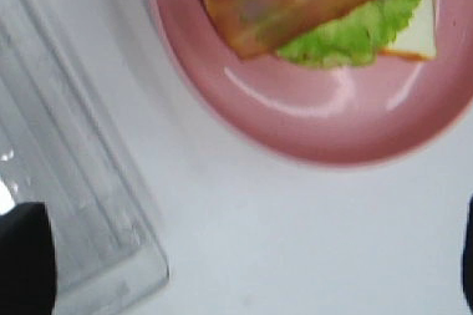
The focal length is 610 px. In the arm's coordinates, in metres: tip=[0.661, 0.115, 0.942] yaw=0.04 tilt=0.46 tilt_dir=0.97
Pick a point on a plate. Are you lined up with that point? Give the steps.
Plate: pixel (372, 112)
Going straight down, the gripper lands at: (131, 139)
Gap right in the picture ≈ 0.136 m
Gap up in the picture ≈ 0.015 m
Picture right, in the arm's axes = (cos(yaw), sin(yaw)) = (cos(0.04), sin(0.04)) = (0.999, 0.040)
Picture up, in the arm's axes = (-sin(yaw), cos(yaw)) = (-0.040, 0.999)
Move = gap right × picture right + gap up × picture up = 0.136 × (0.999, 0.040) + 0.015 × (-0.040, 0.999) = (0.135, 0.020) m
Goal = tip + move = (0.661, 0.115) + (0.135, 0.020) = (0.796, 0.135) m
Distance to move = √(0.135² + 0.020²) = 0.136 m
Lined up (within 0.02 m)? 0.136 ≥ 0.02, so no
